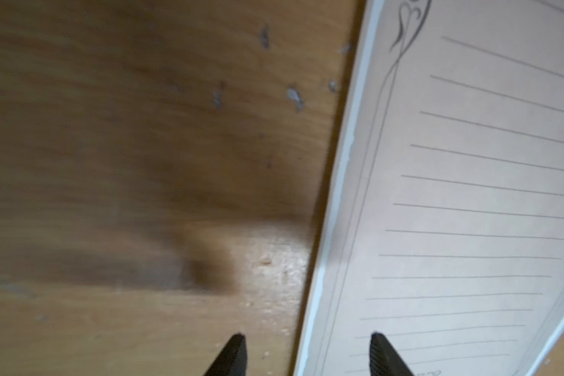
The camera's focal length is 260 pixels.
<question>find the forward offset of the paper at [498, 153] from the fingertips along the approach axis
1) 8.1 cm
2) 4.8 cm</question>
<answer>2)</answer>
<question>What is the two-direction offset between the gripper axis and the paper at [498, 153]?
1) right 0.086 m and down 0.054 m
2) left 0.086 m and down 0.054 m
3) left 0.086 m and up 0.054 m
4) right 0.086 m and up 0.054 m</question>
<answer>4)</answer>
